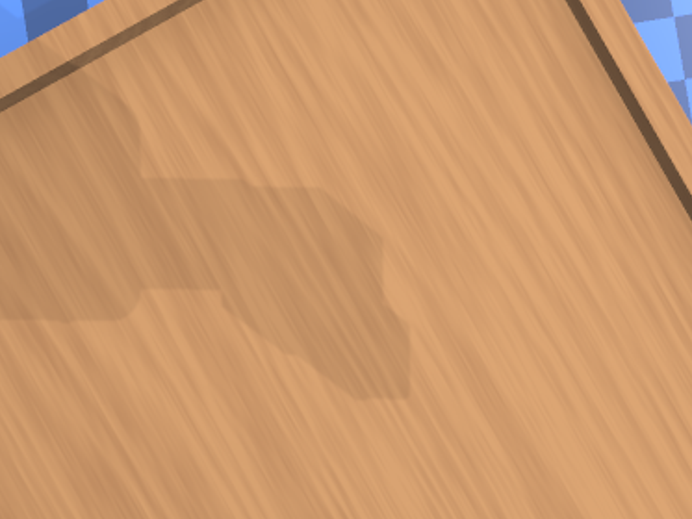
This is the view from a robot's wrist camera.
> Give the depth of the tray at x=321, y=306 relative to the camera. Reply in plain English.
Depth: 0.193 meters.
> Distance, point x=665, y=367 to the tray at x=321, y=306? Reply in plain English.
Around 0.072 meters.
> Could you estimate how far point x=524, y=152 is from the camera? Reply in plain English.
I'd say 0.194 meters.
